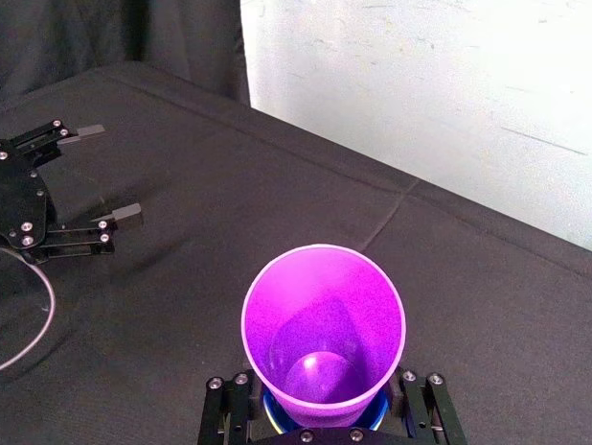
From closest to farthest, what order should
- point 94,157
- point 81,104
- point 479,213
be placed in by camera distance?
1. point 479,213
2. point 94,157
3. point 81,104

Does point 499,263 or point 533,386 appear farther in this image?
point 499,263

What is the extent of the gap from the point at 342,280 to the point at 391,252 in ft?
0.669

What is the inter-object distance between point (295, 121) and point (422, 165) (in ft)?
1.062

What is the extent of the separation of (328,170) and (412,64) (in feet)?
1.035

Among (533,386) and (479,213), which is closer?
(533,386)

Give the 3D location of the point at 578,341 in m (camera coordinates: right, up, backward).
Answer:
(0.224, -0.095, -0.294)

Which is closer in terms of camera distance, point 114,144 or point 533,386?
point 533,386

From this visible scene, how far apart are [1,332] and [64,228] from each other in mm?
143

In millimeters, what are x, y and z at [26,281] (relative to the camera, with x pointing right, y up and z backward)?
(-247, -54, -342)

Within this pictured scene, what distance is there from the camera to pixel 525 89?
54.5 centimetres

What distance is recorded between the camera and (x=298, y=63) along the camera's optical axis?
0.794 metres

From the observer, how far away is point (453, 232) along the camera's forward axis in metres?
0.378

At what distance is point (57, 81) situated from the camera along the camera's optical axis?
2.062ft

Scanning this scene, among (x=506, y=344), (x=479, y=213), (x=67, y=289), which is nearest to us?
(x=506, y=344)

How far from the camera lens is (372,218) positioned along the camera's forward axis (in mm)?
395

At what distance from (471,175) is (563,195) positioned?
0.144 metres

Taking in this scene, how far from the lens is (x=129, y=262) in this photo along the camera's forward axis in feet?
1.173

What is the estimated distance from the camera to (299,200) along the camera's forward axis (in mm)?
415

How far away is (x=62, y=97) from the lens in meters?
0.591

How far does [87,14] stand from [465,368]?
0.724 metres

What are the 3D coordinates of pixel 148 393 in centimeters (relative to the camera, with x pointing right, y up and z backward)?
(-10.7, -12.5, -27.2)

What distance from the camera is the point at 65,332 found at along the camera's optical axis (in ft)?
1.007
